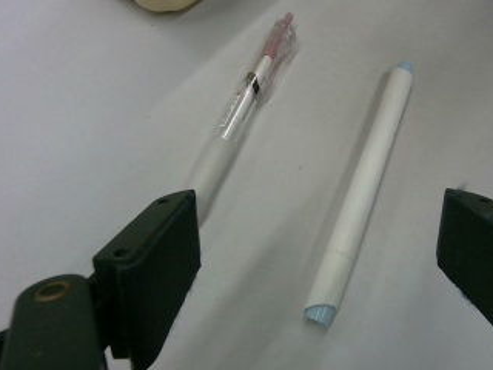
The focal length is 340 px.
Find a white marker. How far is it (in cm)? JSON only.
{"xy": [332, 278], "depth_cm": 13.9}
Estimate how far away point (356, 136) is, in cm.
18.0
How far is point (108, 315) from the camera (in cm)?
6.4
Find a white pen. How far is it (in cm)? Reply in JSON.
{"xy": [254, 90], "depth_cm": 17.8}
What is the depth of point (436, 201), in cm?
16.9
